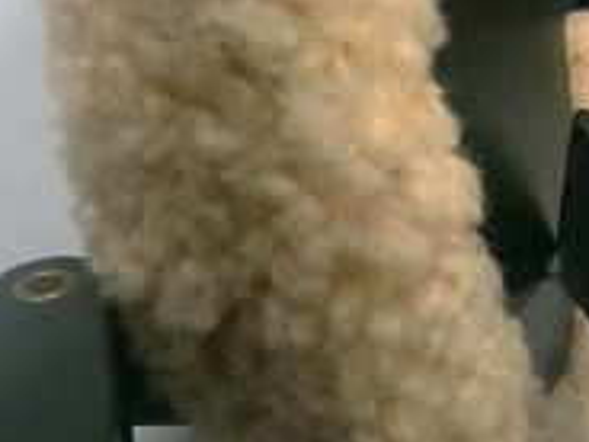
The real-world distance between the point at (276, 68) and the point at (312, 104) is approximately 0.4cm.
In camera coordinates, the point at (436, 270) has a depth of 6.5cm.
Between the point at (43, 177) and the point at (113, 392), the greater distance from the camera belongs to the point at (43, 177).
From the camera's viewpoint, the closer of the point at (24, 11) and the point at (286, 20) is the point at (286, 20).
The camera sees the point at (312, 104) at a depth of 6.2cm.
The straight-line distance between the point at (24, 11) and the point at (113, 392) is 11.2cm.
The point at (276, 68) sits 6.2cm from the camera.
